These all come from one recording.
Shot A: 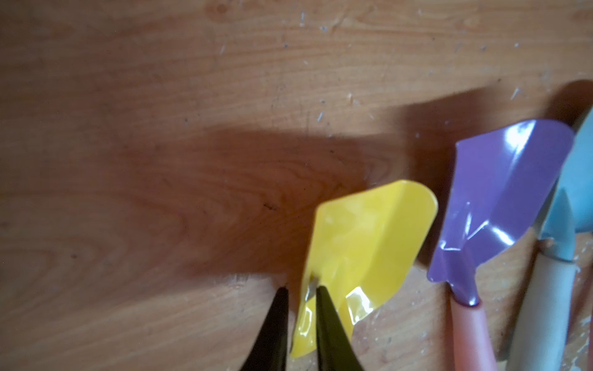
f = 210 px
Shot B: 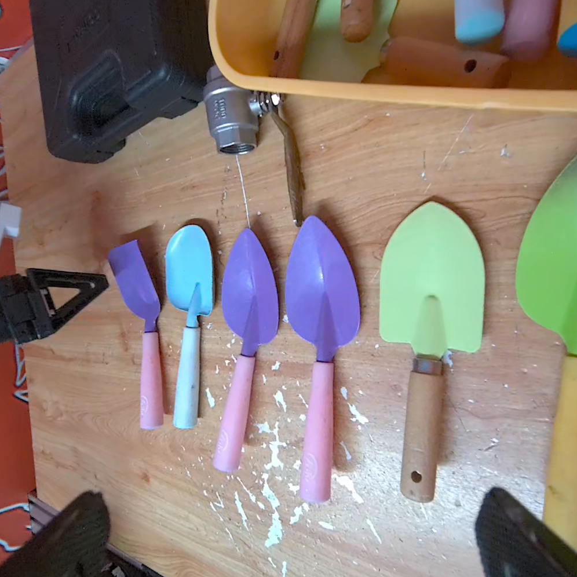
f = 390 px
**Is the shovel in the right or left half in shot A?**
right

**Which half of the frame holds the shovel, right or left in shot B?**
right

